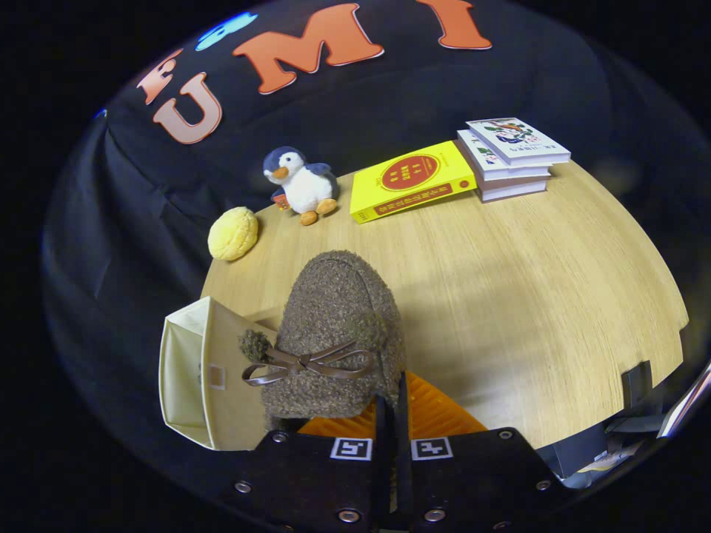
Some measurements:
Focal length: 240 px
Q1. Guess how far the yellow book seen at (409, 180) is from the lens. In cm, please.
A1. 46.2 centimeters

Q2. Is the round yellow bun seen at (233, 233) further back in the scene than the fuzzy brown shoe seen at (339, 333)? True or false?
A2. true

Q3. depth from camera for the spot at pixel (552, 204)
In cm, please.
A3. 34.2 centimeters

